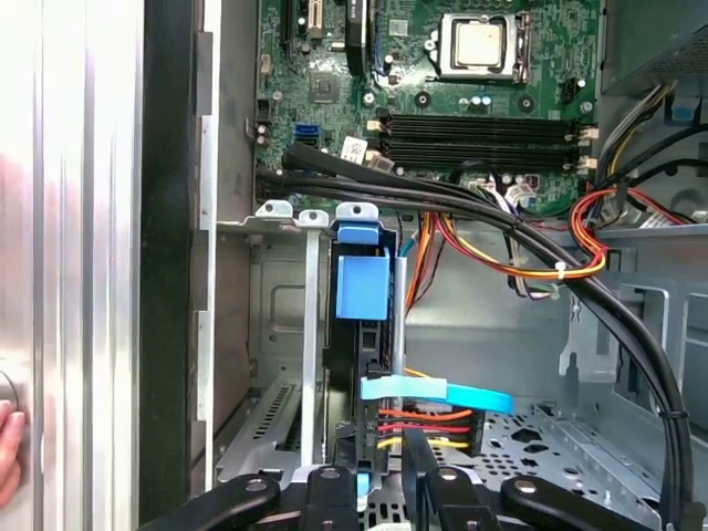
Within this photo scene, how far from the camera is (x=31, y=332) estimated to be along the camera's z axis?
13.61 inches

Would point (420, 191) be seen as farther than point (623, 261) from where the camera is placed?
No

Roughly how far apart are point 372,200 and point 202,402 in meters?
0.139

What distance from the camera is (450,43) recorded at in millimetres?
311

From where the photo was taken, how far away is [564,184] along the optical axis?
318mm

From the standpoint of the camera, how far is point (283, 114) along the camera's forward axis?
1.043 feet

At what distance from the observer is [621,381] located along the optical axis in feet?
1.068

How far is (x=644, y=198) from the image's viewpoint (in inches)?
10.75

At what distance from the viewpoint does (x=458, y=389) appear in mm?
178

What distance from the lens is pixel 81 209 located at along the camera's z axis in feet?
1.121

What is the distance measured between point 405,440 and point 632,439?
201mm

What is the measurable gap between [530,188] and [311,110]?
0.165 meters

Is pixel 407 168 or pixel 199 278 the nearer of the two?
pixel 199 278

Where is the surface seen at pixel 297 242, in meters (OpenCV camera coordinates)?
(-0.044, -0.021, 0.335)

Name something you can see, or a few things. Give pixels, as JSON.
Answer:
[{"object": "blue flat cable", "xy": [437, 392]}]

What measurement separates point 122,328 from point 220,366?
0.140 m

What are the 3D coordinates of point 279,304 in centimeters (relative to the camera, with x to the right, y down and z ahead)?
(-5.8, 2.6, 33.8)

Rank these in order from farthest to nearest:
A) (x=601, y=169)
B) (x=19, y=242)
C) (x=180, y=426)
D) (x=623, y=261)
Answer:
(x=19, y=242)
(x=601, y=169)
(x=623, y=261)
(x=180, y=426)
